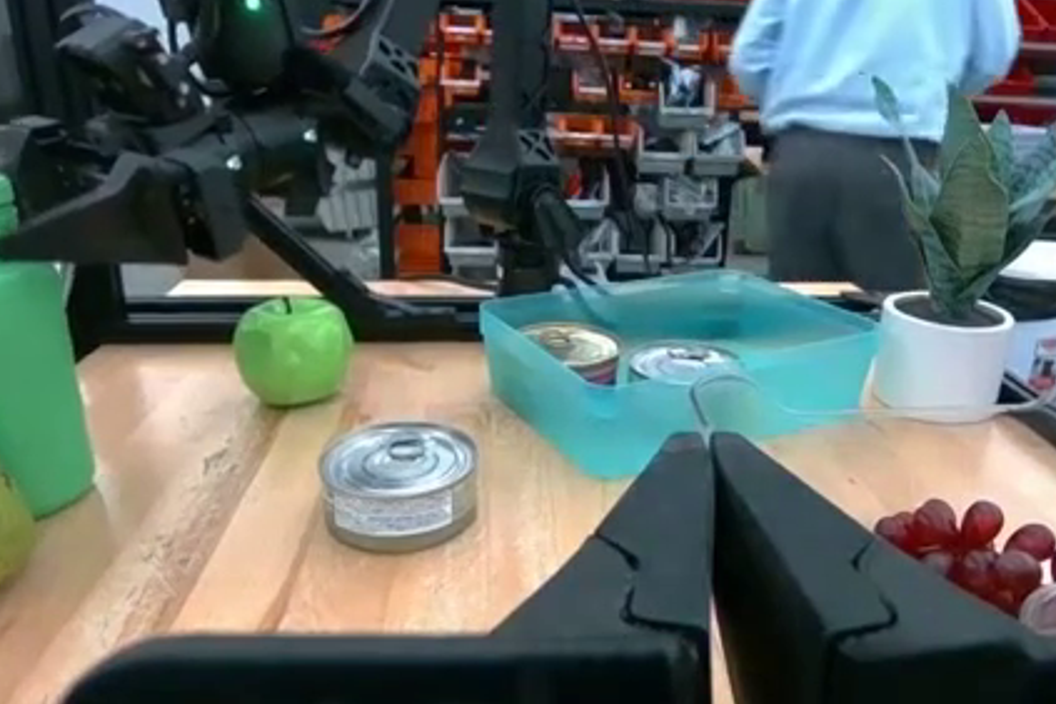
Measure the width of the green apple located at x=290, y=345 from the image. About 7.5 cm
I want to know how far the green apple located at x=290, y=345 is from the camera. About 54.8 cm
